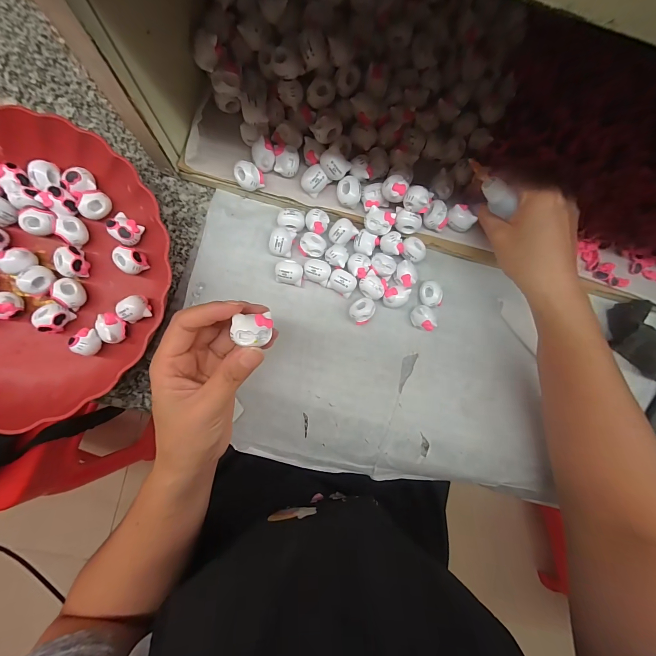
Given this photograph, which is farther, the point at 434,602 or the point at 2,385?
the point at 2,385

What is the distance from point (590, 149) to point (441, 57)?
6.55 inches

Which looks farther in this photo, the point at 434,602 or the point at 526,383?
the point at 526,383

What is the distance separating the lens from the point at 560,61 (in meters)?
0.31

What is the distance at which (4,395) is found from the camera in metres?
0.26

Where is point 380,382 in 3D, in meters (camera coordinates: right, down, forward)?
(0.050, 0.052, 0.302)

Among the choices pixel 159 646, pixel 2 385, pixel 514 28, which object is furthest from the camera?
pixel 514 28

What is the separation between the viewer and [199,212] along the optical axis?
0.988ft

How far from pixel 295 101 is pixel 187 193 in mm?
128

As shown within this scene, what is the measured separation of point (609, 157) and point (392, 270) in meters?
0.24

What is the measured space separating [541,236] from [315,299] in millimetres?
188

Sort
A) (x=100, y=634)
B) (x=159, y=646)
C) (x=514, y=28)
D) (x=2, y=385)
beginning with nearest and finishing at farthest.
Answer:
(x=159, y=646), (x=100, y=634), (x=2, y=385), (x=514, y=28)

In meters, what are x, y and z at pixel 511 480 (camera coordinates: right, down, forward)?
(0.183, 0.153, 0.316)

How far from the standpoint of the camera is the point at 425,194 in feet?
0.87

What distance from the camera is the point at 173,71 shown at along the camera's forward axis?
0.770ft

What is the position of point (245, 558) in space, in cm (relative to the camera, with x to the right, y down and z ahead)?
(-6.1, 17.2, 23.6)

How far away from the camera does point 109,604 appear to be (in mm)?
236

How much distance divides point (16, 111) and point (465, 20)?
387 millimetres

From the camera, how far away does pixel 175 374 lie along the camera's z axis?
19.8 centimetres

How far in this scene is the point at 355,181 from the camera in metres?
0.28

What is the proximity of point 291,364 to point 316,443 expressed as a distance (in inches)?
3.07

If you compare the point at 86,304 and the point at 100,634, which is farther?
the point at 86,304

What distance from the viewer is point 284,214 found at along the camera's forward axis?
287 millimetres
